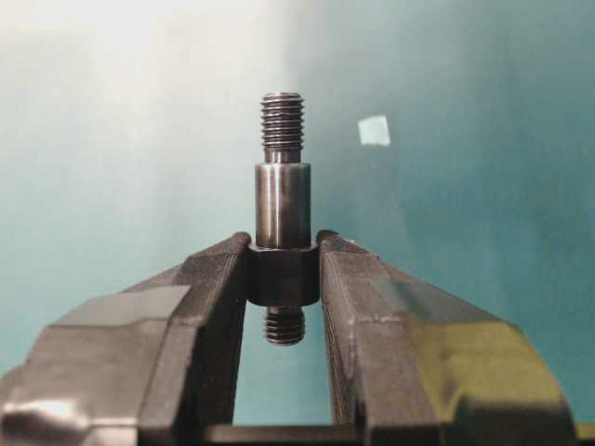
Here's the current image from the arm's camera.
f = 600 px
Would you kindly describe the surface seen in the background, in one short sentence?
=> It is a smooth, pale blue-green surface.
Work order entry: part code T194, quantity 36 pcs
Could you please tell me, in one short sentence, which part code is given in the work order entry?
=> The part code is T194.
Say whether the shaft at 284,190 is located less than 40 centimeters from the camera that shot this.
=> Yes.
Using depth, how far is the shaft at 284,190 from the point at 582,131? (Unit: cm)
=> 14.1
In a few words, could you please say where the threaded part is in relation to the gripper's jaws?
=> Between the two jaws
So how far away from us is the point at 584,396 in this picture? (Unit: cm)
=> 20.3
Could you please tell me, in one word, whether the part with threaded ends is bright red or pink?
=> Gray
